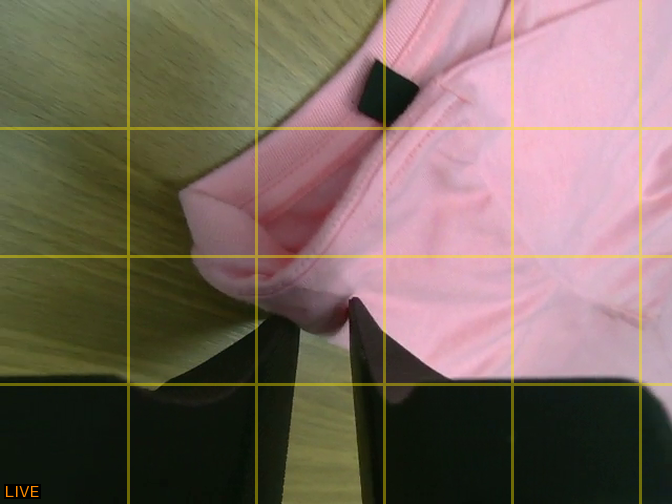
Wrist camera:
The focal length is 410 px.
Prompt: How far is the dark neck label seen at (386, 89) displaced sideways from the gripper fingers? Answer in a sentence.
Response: The lateral shift required before the jaws line up with the dark neck label seen at (386, 89) is 0.021 meters right.

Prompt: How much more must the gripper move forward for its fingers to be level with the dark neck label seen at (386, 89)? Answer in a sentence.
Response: Looking down the gripper's axis, the fingertips are behind the dark neck label seen at (386, 89) by 0.038 meters.

